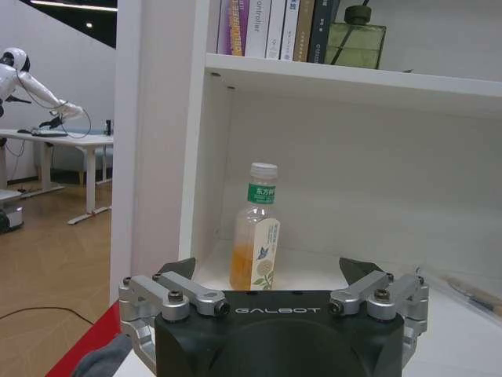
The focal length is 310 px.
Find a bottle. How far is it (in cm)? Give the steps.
Location: (256, 227)
Edge pixels: (235, 225), (279, 229)
Size in pixels = √((279 - 235)² + (229 - 225)²) = 44 px
Real size ≈ 6.7 cm
Distance from the camera = focal length · real size / size in pixels = 310 · 6.7 / 44 = 47.2 cm
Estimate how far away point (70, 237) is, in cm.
245.3
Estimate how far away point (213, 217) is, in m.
0.617
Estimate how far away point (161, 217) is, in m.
0.732
